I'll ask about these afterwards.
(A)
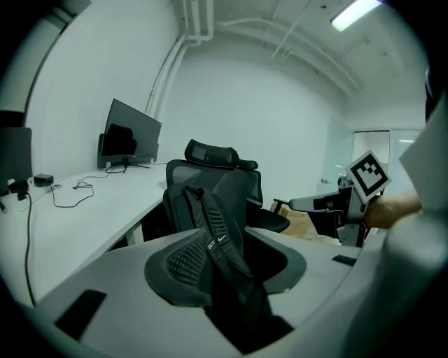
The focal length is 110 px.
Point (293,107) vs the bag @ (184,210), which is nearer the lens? The bag @ (184,210)
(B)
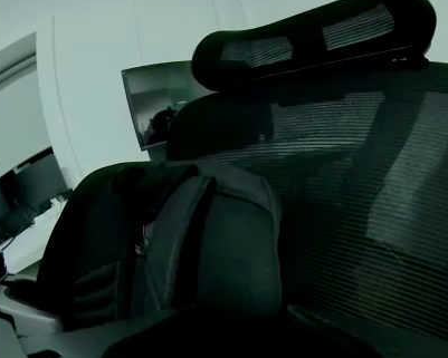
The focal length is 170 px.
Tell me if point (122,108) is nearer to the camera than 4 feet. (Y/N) Y
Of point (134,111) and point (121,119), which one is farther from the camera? Point (121,119)
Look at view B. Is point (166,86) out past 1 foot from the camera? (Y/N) Y
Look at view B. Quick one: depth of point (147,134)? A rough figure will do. 3 feet
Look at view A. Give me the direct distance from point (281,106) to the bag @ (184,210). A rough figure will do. 7 feet
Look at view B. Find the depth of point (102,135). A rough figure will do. 3 feet
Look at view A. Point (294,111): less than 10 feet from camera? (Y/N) Y
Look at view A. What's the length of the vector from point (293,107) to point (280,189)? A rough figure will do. 5 feet
